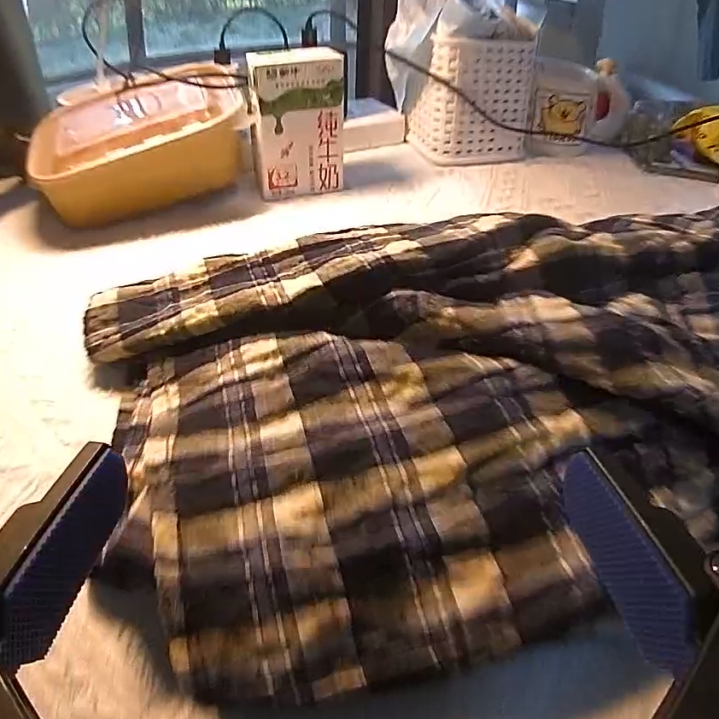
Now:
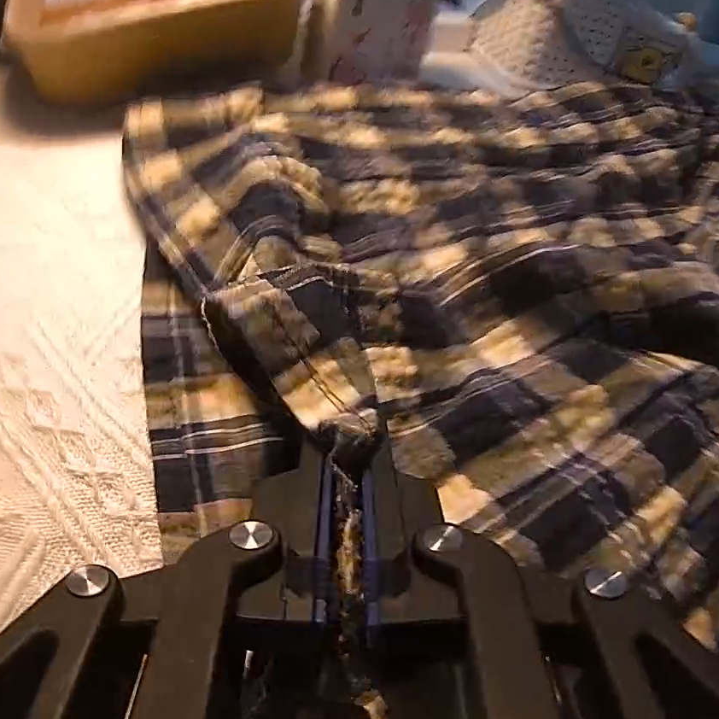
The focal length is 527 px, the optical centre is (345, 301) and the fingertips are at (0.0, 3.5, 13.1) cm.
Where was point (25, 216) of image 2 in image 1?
[52, 299]
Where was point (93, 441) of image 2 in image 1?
[78, 425]
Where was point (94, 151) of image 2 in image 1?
[102, 253]
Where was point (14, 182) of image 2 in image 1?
[44, 277]
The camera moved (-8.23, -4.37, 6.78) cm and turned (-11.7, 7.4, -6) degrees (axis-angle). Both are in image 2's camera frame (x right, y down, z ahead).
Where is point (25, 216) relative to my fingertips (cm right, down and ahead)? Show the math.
In image 1: (52, 299)
Lens distortion: too large to triangulate
Depth by eye ≈ 19.0 cm
Right of the camera ≈ -13.5 cm
Down from the camera ≈ -3.6 cm
From the fingertips = (right, down, depth) - fingertips = (-13.5, -3.6, 19.0) - (0.0, 3.5, 13.1) = (-13.5, -7.1, 5.9) cm
Would closing now pinch that exact spot? no
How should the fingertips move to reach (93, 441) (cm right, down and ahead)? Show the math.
In image 1: (78, 425)
Lens distortion: significant, but it mostly cancels in the depth
Corrected for the turn = (78, 425) rotated by (11.7, -7.4, 6) degrees = (-14, 287)
Disparity in y = 287 - 441 = -154 px
Pixels from centre = 287 - 301 = -14 px
Depth = (focal length · move down - pixels from centre · move ahead) / disparity = (527 · (-4.37) - (-14) · 6.78) / (-154) = (-2302.99 - (-94.92)) / (-154) = -2208.07 / (-154) = 14.3 cm
Right of the camera ≈ -7.6 cm
Down from the camera ≈ 4.3 cm
From the fingertips = (right, down, depth) - fingertips = (-7.6, 4.3, 14.3) - (0.0, 3.5, 13.1) = (-7.6, 0.8, 1.2) cm
Would closing now pinch that exact spot? no
